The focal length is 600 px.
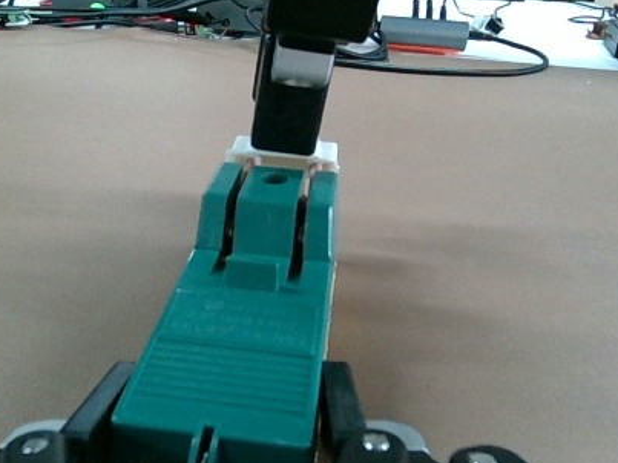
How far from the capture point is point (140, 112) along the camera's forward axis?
15.25 inches

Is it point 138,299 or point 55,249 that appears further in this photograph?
point 55,249

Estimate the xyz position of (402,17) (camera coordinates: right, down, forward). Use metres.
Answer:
(0.101, -0.232, 0.638)

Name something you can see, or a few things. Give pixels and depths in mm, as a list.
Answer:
- load switch (241, 344): 147 mm

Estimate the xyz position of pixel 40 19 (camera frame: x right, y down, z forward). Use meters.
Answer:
(-0.290, -0.229, 0.613)

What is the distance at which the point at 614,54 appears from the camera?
709mm

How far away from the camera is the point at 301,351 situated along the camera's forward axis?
0.147 meters

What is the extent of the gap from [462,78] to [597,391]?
1.269 feet

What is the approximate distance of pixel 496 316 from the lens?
0.708 ft

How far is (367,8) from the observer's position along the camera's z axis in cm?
16.5

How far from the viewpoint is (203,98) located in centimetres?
42.4

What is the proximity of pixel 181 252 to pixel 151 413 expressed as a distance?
11.6 cm

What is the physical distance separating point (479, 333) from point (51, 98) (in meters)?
0.332

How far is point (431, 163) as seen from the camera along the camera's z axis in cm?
34.4

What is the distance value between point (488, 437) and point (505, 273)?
3.52 inches

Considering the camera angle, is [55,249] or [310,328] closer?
[310,328]

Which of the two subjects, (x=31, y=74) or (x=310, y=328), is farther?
(x=31, y=74)

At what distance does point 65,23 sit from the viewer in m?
0.617
